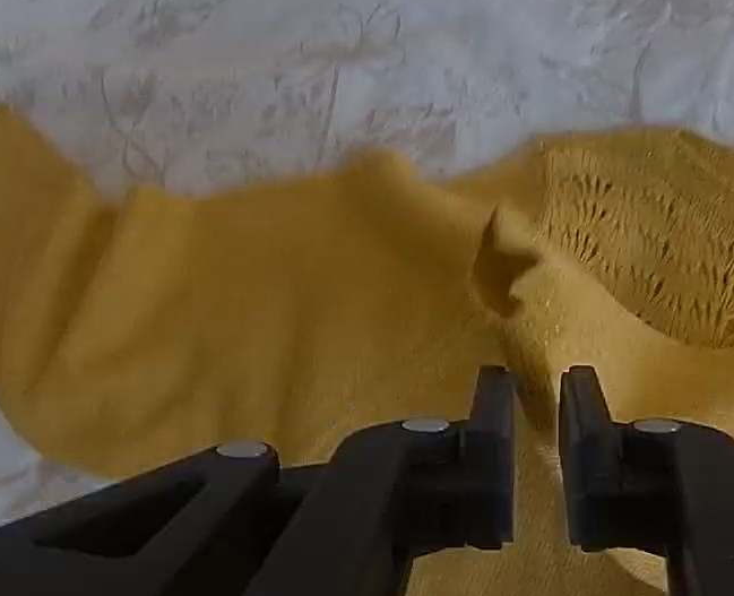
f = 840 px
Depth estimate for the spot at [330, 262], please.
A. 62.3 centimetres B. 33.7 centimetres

B. 33.7 centimetres

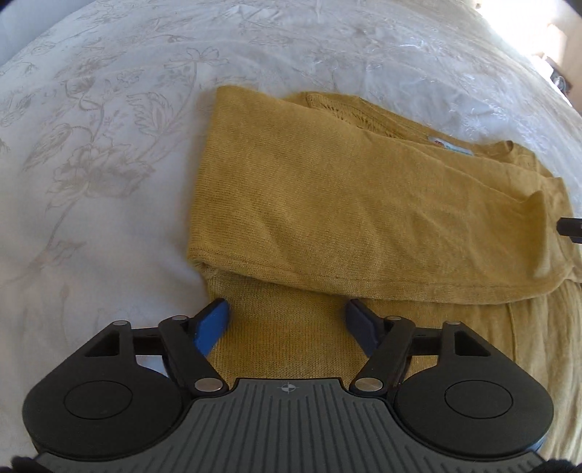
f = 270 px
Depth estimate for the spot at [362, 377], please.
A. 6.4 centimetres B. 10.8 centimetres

A. 6.4 centimetres

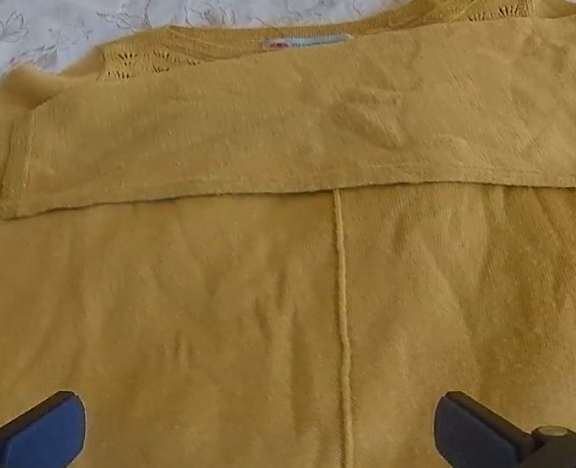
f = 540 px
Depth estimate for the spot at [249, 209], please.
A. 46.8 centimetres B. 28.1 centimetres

B. 28.1 centimetres

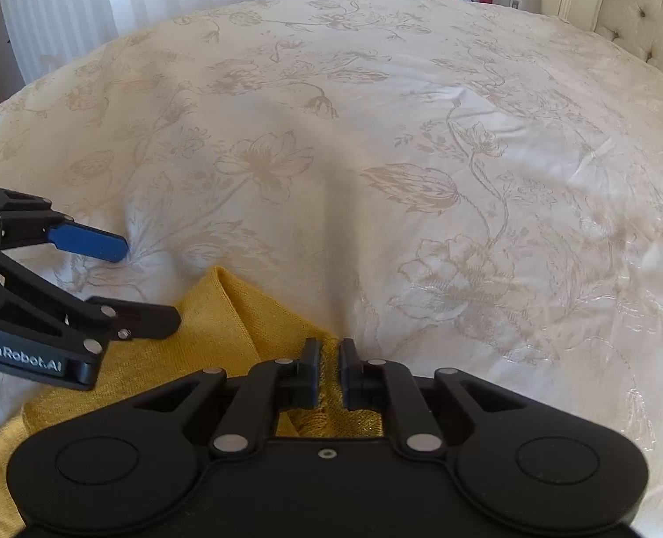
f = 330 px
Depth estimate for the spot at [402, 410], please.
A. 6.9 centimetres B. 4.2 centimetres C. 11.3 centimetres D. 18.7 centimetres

A. 6.9 centimetres

